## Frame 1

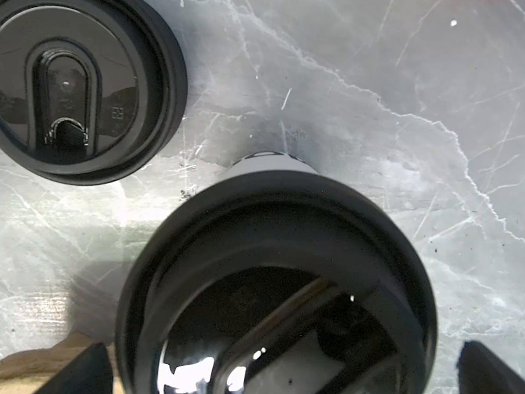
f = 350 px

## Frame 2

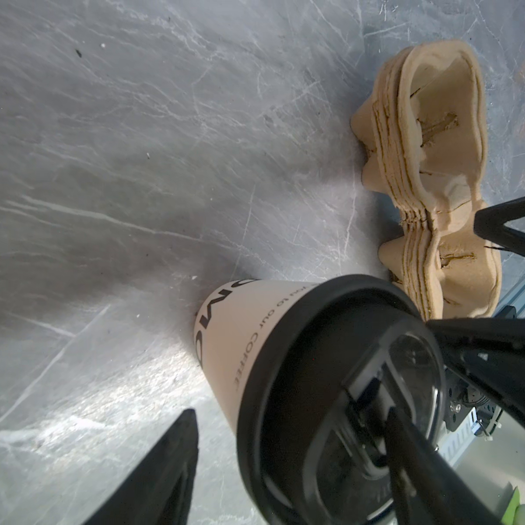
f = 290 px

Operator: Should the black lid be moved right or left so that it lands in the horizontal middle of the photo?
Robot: left
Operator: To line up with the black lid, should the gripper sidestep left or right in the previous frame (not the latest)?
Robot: left
